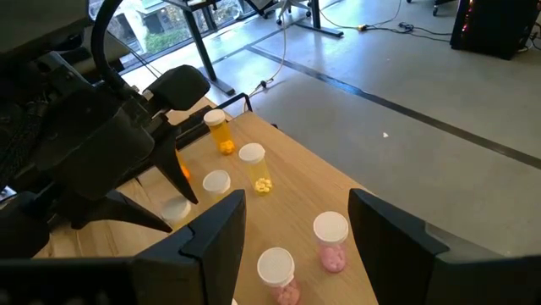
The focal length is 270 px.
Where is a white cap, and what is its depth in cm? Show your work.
Pixel: (275, 262)
Edge pixels: (275, 247), (275, 286)
Span in the image = 286 - 247 = 39 px
True span ~ 2.6 cm
Distance = focal length * true span / span in the image = 270 * 2.6 / 39 = 18.0 cm
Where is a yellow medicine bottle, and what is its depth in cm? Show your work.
Pixel: (215, 117)
Edge pixels: (211, 110), (231, 152)
Span in the image = sqrt((231 - 211)**2 + (152 - 110)**2) = 47 px
True span ~ 6.4 cm
Distance = focal length * true span / span in the image = 270 * 6.4 / 47 = 36.8 cm
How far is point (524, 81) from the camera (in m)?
1.87
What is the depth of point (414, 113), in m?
1.84
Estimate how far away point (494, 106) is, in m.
1.75
